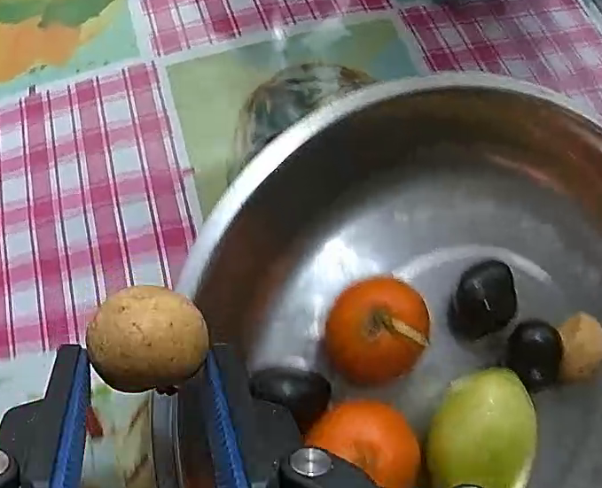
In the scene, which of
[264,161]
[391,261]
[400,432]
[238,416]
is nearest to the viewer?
[238,416]

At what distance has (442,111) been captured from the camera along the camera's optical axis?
20.4 cm

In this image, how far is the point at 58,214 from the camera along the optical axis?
0.206m

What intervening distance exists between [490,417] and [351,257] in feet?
0.266

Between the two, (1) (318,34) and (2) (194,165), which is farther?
(1) (318,34)

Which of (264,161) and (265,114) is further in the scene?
(265,114)

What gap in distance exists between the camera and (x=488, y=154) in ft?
0.706

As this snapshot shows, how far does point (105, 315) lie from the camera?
0.351ft

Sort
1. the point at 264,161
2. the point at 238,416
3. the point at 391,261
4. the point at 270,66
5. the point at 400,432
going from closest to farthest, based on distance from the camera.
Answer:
the point at 238,416
the point at 400,432
the point at 264,161
the point at 391,261
the point at 270,66

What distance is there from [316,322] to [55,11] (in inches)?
7.86

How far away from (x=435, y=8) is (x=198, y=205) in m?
0.158

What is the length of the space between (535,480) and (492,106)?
0.144 meters

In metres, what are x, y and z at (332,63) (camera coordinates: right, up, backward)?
(0.017, 0.080, -0.237)

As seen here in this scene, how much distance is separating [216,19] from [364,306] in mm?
154

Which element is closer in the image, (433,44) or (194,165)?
(194,165)

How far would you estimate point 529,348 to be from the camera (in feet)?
0.581

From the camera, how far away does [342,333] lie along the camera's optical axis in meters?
0.174

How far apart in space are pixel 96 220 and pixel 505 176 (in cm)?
17.1

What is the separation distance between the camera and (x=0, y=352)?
186mm

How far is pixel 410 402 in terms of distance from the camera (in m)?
0.193

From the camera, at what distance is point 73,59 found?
0.231 m

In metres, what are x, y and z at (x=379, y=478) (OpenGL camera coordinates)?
(0.027, -0.069, -0.153)

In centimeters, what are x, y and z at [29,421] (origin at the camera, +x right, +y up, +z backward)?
(-4.6, -3.2, -8.4)
